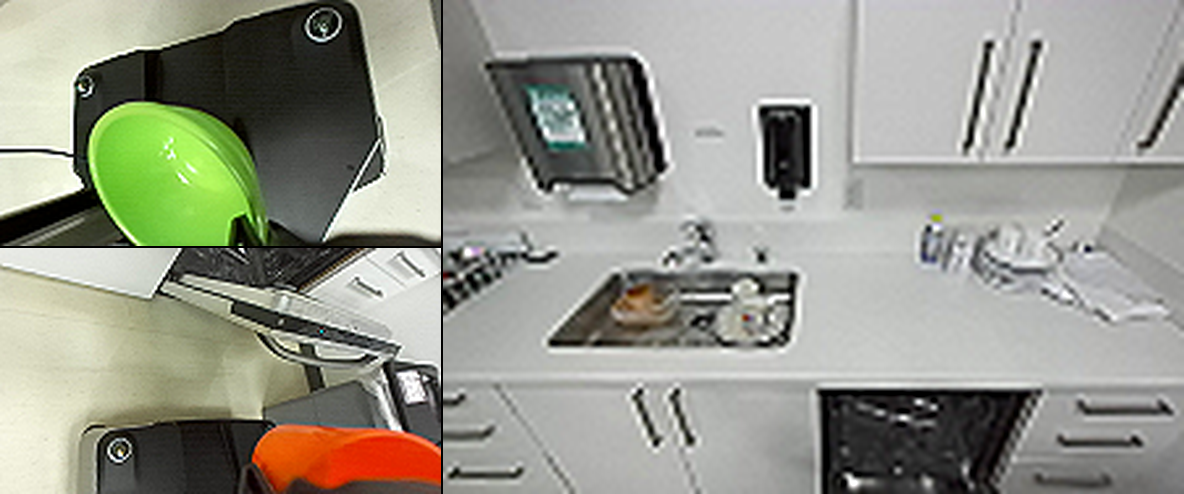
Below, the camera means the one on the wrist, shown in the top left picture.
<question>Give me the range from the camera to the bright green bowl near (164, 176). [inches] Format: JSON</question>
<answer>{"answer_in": 7.2}</answer>
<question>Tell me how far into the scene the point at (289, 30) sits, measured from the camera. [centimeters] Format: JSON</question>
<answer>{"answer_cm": 40.6}</answer>
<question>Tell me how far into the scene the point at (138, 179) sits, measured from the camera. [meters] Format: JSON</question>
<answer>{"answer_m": 0.176}</answer>
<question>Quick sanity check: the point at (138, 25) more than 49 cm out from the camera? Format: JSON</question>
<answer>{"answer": true}</answer>
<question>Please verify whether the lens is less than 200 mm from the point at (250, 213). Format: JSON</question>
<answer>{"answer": true}</answer>
